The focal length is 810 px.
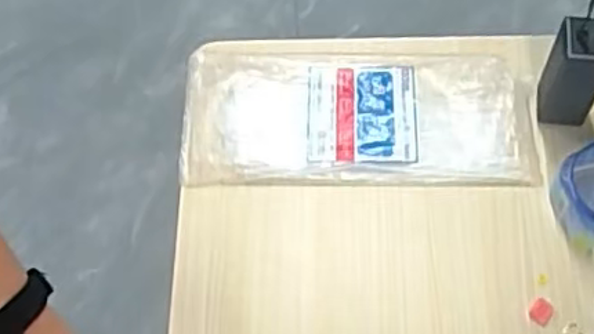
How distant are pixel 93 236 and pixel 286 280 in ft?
2.885

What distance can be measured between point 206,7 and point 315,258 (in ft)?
3.606

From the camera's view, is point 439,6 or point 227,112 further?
point 439,6

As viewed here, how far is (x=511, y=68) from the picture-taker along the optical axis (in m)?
0.892

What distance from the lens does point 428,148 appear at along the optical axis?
2.815 feet

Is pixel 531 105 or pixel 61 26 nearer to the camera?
pixel 531 105

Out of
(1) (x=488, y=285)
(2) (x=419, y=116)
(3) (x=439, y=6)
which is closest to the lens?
(1) (x=488, y=285)

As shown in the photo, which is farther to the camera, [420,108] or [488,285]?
[420,108]

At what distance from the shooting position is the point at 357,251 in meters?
0.820

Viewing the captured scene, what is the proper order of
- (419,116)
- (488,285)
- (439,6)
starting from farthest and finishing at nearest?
(439,6), (419,116), (488,285)

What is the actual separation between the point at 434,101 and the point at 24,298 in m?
0.515

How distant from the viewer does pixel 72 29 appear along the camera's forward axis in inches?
72.14

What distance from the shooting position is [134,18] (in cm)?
178.9

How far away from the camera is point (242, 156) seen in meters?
0.866

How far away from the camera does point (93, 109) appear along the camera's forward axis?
1.750m

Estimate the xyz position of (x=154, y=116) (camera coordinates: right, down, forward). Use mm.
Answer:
(-301, -106, 1726)

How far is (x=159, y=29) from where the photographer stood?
1.765 meters

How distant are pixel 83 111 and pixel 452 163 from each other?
1.102 m

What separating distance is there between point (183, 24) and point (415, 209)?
3.494 ft

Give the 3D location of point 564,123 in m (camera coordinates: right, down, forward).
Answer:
(0.289, -0.047, 0.869)

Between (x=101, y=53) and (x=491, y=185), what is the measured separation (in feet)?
3.824

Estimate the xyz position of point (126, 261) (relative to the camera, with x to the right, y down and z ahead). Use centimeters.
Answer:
(-32.6, 18.1, 157.0)

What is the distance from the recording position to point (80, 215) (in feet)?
5.307
